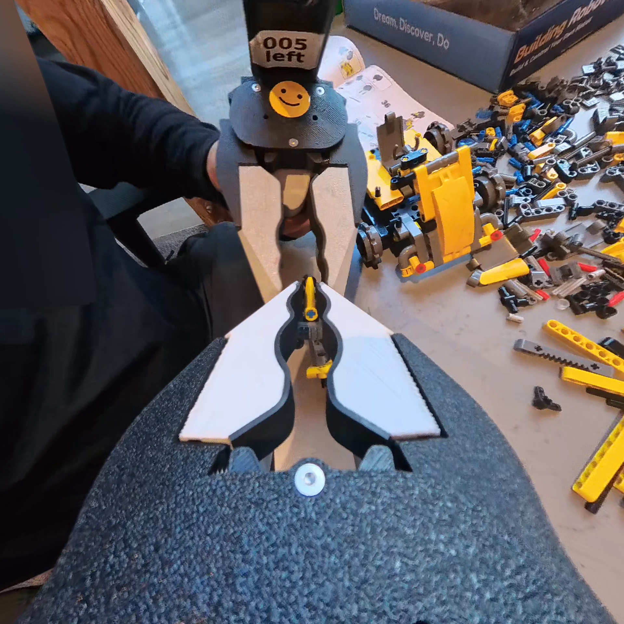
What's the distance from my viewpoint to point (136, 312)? 288 millimetres
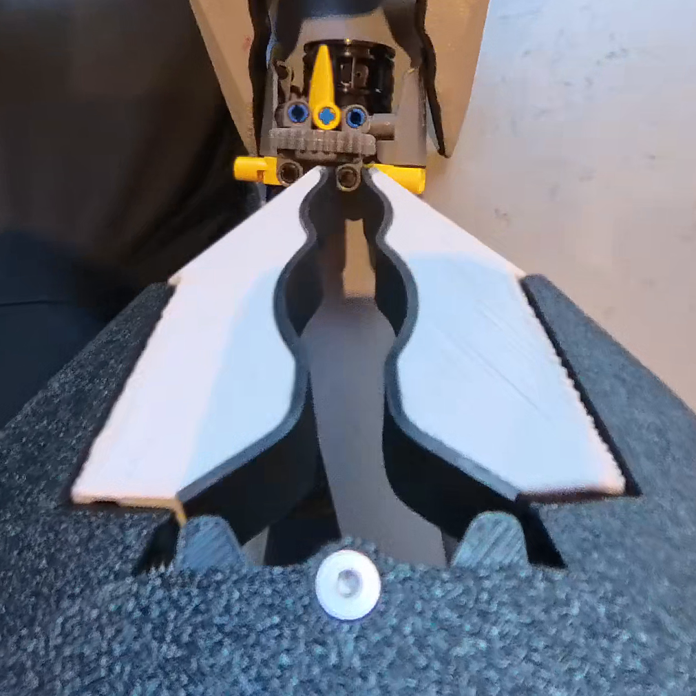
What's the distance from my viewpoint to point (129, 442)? 73 millimetres
